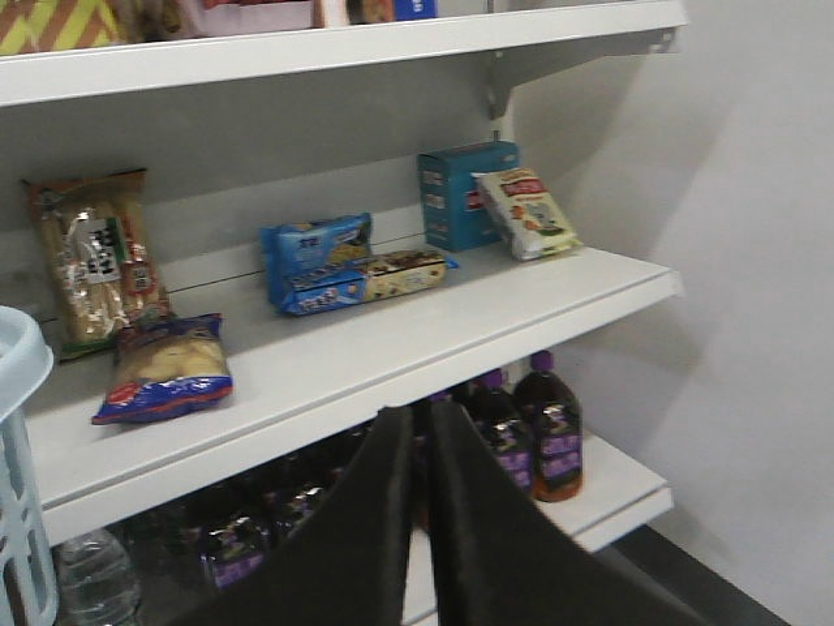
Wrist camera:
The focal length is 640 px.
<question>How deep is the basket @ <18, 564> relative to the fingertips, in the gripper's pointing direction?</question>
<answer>Roughly 129 millimetres.</answer>
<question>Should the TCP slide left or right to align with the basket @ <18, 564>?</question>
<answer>left</answer>
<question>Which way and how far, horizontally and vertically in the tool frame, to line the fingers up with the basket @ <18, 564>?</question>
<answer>Left by 180 millimetres; down by 148 millimetres.</answer>
